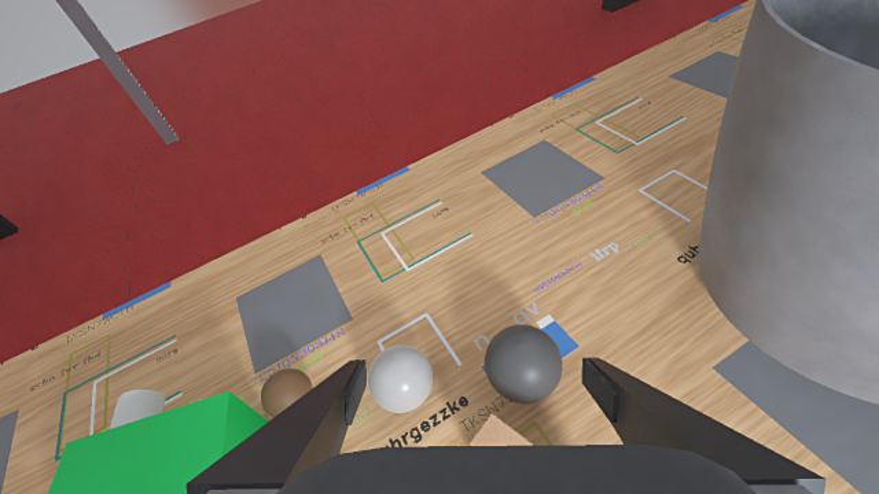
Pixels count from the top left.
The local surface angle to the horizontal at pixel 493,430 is 0°.
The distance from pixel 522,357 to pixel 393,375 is 3.6 in.
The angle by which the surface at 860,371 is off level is 82°.
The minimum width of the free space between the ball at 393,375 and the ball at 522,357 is 1.6 in.
